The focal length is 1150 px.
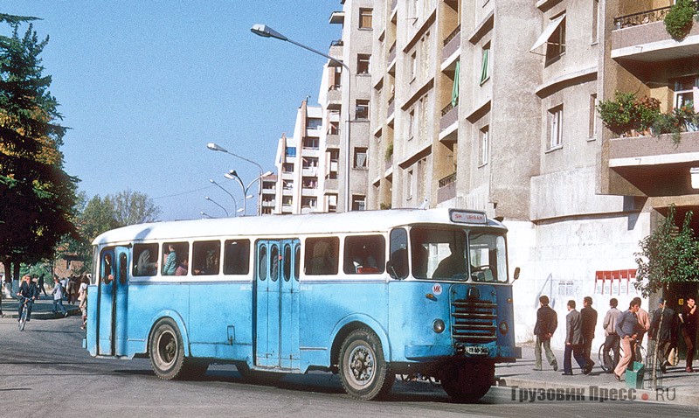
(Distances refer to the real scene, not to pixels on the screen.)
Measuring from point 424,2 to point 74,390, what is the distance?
34.2 meters

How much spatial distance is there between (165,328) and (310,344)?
4.00 m

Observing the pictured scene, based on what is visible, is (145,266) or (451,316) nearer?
(451,316)

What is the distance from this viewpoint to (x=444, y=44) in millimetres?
43188

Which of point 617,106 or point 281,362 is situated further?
point 617,106

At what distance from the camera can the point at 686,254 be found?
25.6m

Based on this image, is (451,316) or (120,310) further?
(120,310)

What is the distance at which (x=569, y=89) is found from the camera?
103 feet

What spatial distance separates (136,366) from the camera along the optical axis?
2356 centimetres

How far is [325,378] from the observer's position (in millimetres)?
22000

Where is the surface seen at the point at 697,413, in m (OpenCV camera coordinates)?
(5.00, 2.93, 16.50)

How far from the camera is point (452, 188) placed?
4059 centimetres

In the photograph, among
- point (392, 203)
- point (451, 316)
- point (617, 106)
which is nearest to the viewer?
point (451, 316)

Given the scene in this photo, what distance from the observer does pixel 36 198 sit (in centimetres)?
5056

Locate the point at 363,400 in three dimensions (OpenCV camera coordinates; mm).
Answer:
(193, 2718, 16375)

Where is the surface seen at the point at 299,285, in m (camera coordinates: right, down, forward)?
(-0.77, 1.17, 17.59)

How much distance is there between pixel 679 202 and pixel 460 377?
1209 centimetres

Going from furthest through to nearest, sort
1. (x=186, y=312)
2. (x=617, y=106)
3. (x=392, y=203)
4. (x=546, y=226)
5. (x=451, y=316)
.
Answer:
(x=392, y=203) → (x=546, y=226) → (x=617, y=106) → (x=186, y=312) → (x=451, y=316)

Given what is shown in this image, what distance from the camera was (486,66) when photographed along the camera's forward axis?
36625mm

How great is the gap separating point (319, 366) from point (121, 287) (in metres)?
5.85

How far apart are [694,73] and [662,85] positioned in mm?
818

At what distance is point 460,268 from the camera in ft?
54.4

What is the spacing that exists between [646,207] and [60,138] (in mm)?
32267
